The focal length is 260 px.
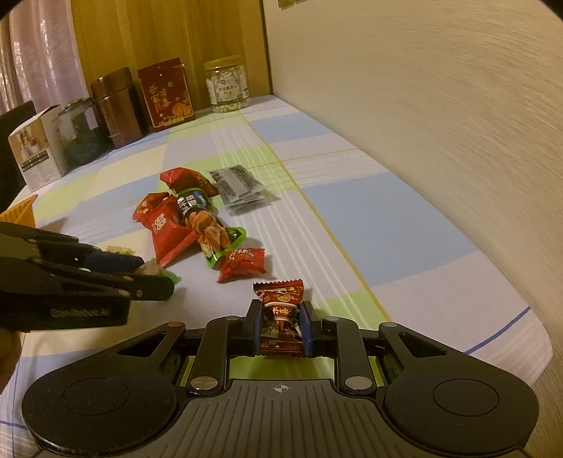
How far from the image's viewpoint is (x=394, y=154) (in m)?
0.289

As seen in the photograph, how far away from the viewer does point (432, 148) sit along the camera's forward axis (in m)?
0.223

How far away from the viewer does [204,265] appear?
21.9cm

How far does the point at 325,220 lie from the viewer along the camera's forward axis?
24.5 centimetres

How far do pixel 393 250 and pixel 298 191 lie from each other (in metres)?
0.126

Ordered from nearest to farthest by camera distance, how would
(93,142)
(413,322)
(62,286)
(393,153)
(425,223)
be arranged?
1. (62,286)
2. (413,322)
3. (425,223)
4. (393,153)
5. (93,142)

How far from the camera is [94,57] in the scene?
423 millimetres

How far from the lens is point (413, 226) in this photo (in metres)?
0.226

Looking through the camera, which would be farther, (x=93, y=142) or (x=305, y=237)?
(x=93, y=142)

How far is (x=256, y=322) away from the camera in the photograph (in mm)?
102

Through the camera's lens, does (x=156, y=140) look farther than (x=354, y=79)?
Yes

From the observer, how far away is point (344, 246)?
21.7cm

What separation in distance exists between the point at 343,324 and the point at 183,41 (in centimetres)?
73.7

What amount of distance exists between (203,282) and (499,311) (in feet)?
0.788

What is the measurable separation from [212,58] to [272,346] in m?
0.714

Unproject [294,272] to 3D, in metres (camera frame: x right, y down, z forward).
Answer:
(0.011, 0.023, 0.204)

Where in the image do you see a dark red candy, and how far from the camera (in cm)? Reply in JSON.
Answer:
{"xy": [280, 317], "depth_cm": 13.2}

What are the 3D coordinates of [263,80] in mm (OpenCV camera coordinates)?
(-48, -458, 641)
